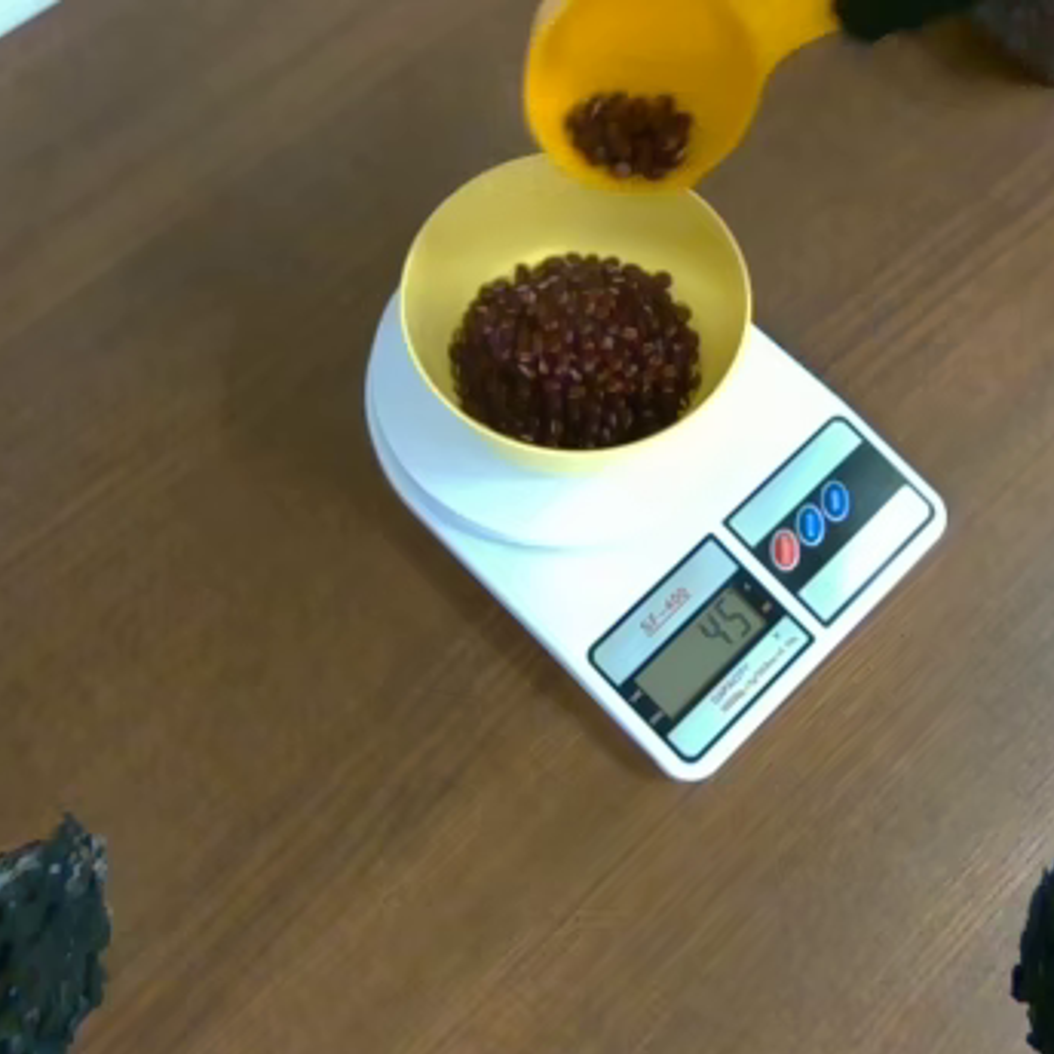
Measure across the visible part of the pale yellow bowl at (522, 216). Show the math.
Actual span ≈ 12.0 cm
Opposite edges: (401, 280), (735, 360)
Span in pixels = √((735 - 401)² + (360 - 280)²) = 343 px
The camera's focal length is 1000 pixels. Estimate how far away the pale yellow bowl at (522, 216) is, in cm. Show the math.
Depth = focal length × actual span / span in pixels = 1000 × 12.0 / 343 = 35.0 cm
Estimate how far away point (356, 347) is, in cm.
43.0
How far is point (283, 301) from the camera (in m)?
0.44
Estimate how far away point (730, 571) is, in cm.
37.5
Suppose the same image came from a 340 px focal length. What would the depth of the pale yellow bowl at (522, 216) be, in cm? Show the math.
Depth = focal length × actual span / span in pixels = 340 × 12.0 / 343 = 11.9 cm
